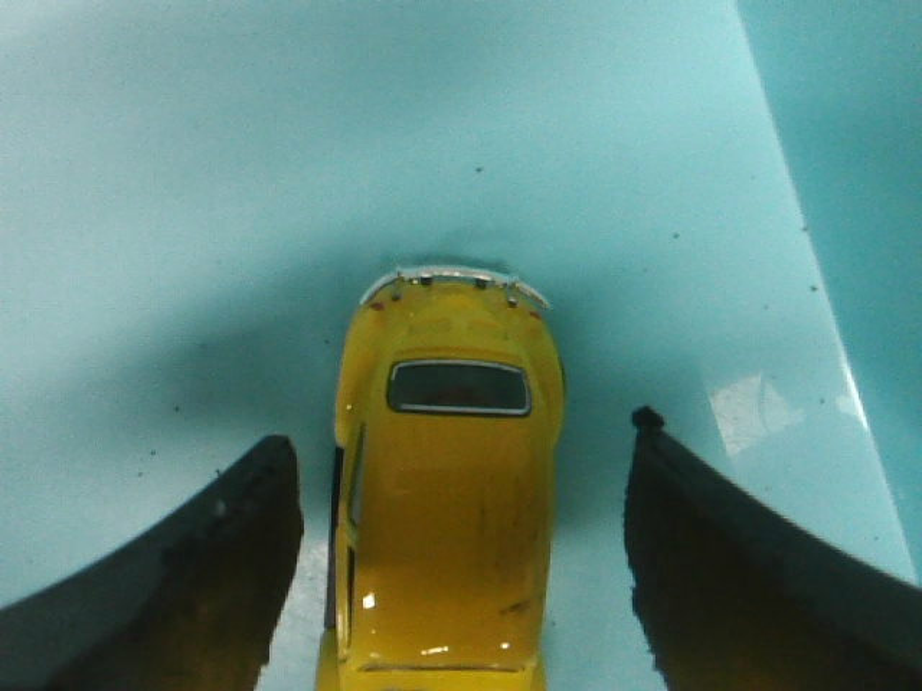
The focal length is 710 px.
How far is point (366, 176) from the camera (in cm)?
15.4
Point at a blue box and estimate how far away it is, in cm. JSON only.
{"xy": [287, 172], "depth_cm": 15.3}
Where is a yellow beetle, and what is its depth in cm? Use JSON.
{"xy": [448, 503], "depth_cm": 11.9}
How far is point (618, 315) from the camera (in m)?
0.160
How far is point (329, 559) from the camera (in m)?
0.152
